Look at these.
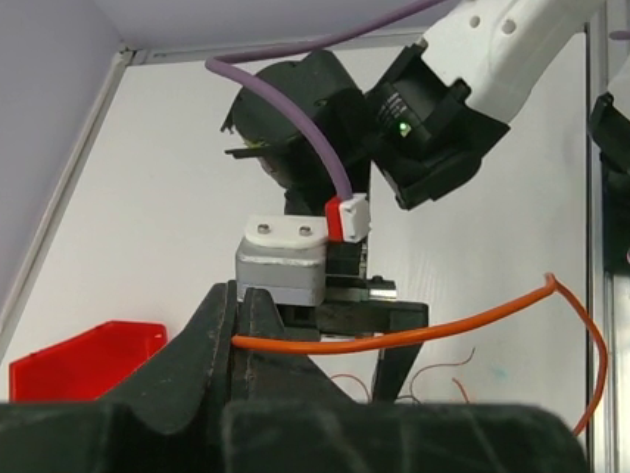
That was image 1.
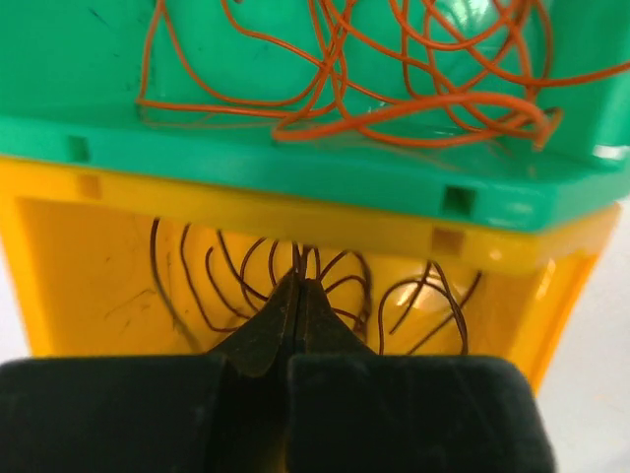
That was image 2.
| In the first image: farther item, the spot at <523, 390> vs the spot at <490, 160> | spot at <490, 160> |
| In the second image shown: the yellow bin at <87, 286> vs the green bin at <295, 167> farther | yellow bin |
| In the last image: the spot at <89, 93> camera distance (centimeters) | 11.4 |
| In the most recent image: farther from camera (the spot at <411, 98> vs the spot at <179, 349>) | spot at <179, 349> |
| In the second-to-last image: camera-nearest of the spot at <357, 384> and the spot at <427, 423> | spot at <427, 423> |
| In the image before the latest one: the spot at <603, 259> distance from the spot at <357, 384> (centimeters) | 28.1 |
